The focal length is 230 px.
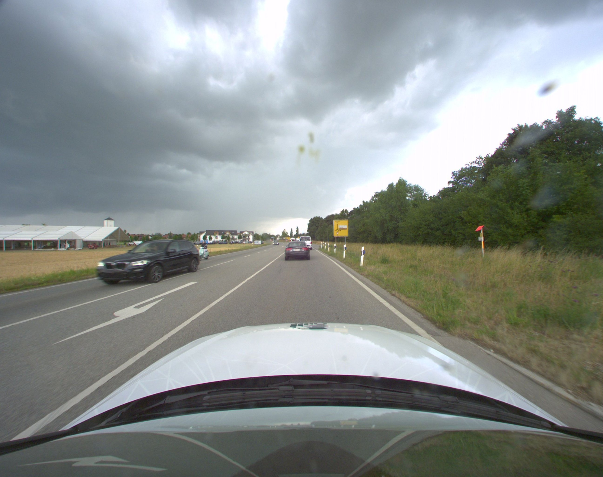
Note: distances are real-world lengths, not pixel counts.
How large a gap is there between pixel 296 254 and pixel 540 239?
1419cm

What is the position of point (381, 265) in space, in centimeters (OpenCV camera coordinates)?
(406, 148, 1203)

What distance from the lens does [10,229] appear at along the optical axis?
241 ft

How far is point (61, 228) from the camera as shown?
262 ft

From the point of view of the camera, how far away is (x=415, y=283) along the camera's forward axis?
6.16 meters

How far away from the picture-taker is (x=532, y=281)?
6452 mm

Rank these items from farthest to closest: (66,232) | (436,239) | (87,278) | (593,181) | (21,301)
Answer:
(66,232)
(436,239)
(593,181)
(87,278)
(21,301)

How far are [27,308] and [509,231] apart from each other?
20.7 meters

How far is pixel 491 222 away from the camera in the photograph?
14727mm

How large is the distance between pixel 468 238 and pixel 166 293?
21220 mm

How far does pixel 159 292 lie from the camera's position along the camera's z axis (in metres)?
6.93

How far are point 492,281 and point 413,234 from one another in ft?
62.8

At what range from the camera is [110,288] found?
770cm

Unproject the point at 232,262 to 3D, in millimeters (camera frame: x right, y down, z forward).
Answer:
(-5275, 1790, 16129)

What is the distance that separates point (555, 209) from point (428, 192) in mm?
23659

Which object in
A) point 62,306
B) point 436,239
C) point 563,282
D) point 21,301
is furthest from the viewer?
point 436,239

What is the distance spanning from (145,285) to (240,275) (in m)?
3.38

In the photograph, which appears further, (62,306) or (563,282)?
(62,306)

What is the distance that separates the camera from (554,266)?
7313mm

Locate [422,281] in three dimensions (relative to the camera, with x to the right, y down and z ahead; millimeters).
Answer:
(3846, 1446, 7410)

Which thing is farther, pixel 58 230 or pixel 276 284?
pixel 58 230

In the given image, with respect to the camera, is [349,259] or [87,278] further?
[349,259]

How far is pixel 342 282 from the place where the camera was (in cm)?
764
